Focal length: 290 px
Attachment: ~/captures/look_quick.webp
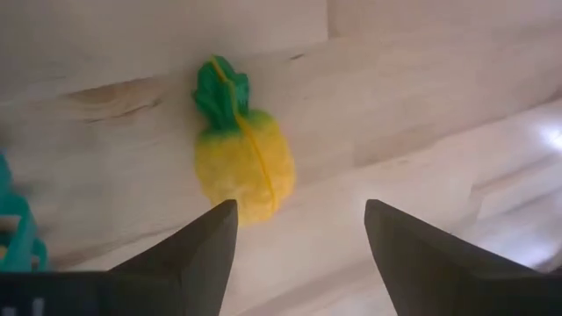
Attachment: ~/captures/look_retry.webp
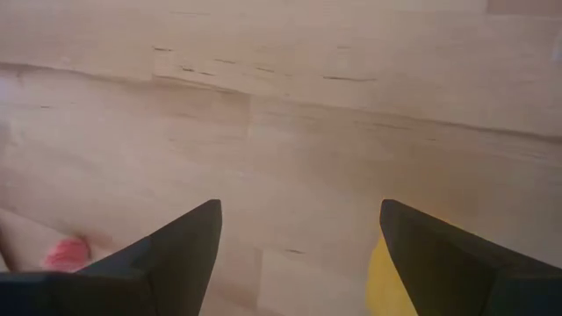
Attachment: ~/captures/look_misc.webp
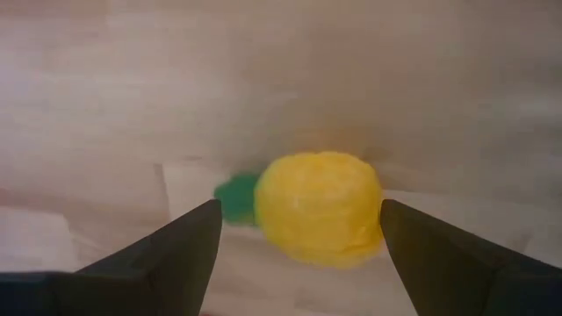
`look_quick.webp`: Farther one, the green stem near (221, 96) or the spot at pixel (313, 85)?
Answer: the spot at pixel (313, 85)
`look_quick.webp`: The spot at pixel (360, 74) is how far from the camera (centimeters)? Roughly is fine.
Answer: 17 centimetres
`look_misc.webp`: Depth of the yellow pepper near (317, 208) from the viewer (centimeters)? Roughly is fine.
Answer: 12 centimetres
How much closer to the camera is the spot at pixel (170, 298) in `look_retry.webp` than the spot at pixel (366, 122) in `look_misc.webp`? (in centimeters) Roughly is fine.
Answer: 7 centimetres
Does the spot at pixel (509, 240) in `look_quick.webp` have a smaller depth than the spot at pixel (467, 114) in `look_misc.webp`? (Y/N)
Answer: N
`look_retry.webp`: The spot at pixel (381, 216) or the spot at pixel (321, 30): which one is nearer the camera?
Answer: the spot at pixel (381, 216)
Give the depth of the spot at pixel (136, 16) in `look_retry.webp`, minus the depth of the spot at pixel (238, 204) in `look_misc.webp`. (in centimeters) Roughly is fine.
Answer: 3 centimetres
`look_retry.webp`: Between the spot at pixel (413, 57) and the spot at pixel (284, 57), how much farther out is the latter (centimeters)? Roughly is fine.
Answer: 2 centimetres
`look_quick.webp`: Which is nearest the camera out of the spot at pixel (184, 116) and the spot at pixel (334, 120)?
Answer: the spot at pixel (184, 116)
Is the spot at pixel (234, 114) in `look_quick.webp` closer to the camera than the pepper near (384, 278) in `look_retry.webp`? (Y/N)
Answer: Y
